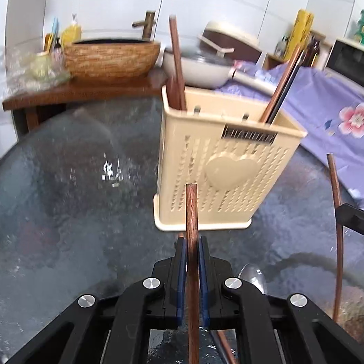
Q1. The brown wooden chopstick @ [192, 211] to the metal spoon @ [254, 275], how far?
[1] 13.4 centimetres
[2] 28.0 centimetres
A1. 1

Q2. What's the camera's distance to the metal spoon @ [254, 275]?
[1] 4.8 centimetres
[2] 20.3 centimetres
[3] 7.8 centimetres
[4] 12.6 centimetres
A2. 2

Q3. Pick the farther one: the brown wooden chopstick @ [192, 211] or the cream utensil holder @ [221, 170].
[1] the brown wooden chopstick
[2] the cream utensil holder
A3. 2

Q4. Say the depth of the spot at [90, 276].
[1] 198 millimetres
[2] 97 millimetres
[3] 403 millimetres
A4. 1

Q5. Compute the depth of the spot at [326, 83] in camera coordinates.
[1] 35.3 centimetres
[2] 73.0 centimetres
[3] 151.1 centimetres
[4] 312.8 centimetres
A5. 2

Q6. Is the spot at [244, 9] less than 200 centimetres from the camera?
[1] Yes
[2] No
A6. 1

